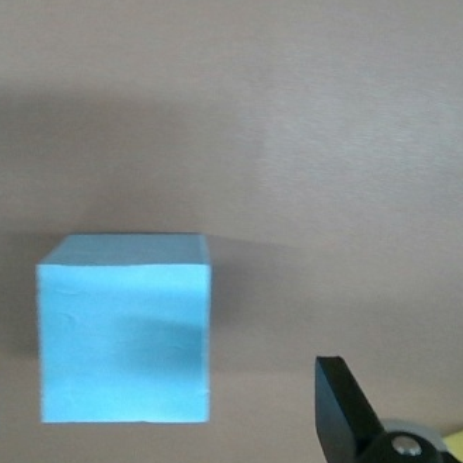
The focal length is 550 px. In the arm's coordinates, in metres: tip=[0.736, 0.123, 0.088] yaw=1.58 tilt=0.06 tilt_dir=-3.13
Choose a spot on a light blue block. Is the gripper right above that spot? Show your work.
Light blue block: at (123, 297)
Spot straight below the gripper: (159, 329)
Error right in the image ≈ -0.013 m
Error up in the image ≈ 0.011 m
Image right, in the arm's axes = (cos(yaw), sin(yaw)) = (cos(1.58), sin(1.58)) = (-0.009, 1.000)
Image up, in the arm's axes = (-sin(yaw), cos(yaw)) = (-1.000, -0.009)
Move = error right × image right + error up × image up = -0.013 × (-0.009, 1.000) + 0.011 × (-1.000, -0.009) = (-0.011, -0.013) m
New position = tip + move = (0.736, 0.123) + (-0.011, -0.013) = (0.725, 0.110) m
Length of the move = √((-0.011)² + (-0.013)²) = 0.017 m
Lined up (within 0.02 m)? 0.017 < 0.02, so yes
